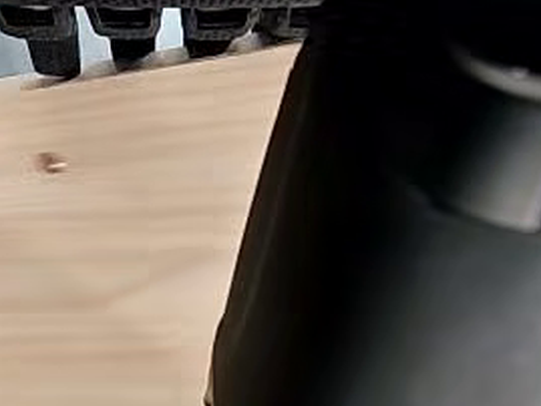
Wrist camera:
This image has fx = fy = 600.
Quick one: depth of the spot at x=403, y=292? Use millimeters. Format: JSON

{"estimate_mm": 54}

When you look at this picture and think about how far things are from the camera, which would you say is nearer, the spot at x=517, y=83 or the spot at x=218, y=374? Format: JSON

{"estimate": "spot at x=517, y=83"}

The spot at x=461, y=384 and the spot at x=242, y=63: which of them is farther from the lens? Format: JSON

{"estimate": "spot at x=242, y=63"}

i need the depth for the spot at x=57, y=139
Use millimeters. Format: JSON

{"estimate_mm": 173}

